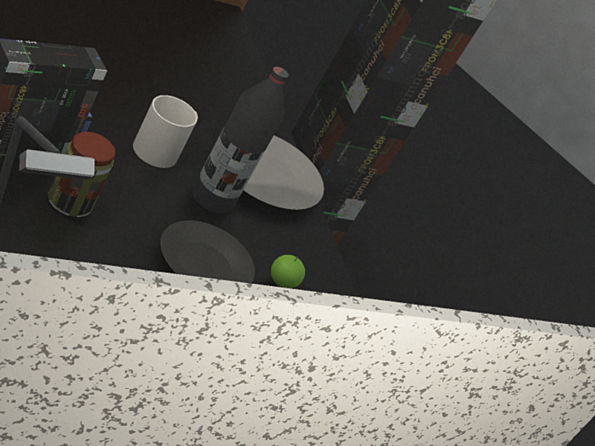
Operator: Depth of the mug seen at (163, 134) from the viewer, in m? Tell me briefly.
Robot: The depth is 2.07 m.
Operator: What's the z-distance of point (246, 157) from the camera, in m? Tell me briefly.
Robot: Its depth is about 2.02 m.
Operator: Along the viewing direction, how far away is the plate seen at (206, 252), in m? Tell me briefly.
Robot: 1.99 m from the camera.
